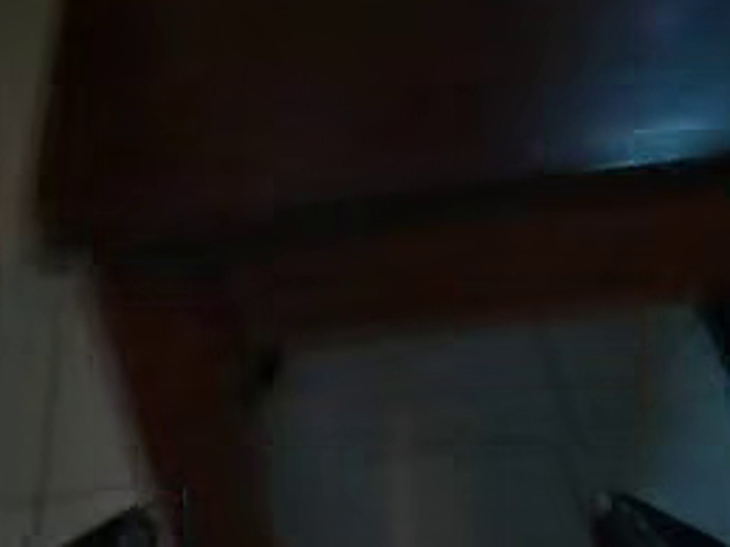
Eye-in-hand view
The point at (142, 255) — depth?
A. 33 cm
B. 15 cm
Answer: A. 33 cm
Has the point at (94, 139) got more than 80 cm of space between it and the camera?
A. No
B. Yes
Answer: A. No
What's the depth of the point at (325, 246) in this frame?
A. 23 cm
B. 33 cm
Answer: B. 33 cm
The point at (635, 475) closer than the point at (545, 170)?
A. No
B. Yes
Answer: A. No
How far is it from the point at (325, 246) over to the point at (635, 475)?
A. 76 cm
B. 140 cm
Answer: A. 76 cm
The point at (164, 500) is how far from the camera?
A. 41 cm
B. 19 cm
Answer: A. 41 cm
Estimate the distance between the camera and the point at (683, 215).
A. 17 cm
B. 65 cm
C. 33 cm
D. 9 cm
Answer: C. 33 cm
